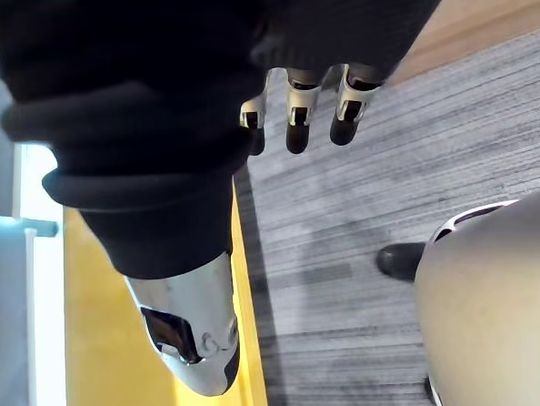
viewer distance to the spot at pixel (527, 60):
51 cm
the spot at pixel (19, 287) distance from the spot at pixel (539, 218):
109 cm
range to the spot at pixel (516, 260):
8 cm
the spot at pixel (19, 287) depth:
76 cm
Euclidean the spot at pixel (214, 355)–the spot at pixel (516, 260):
9 cm
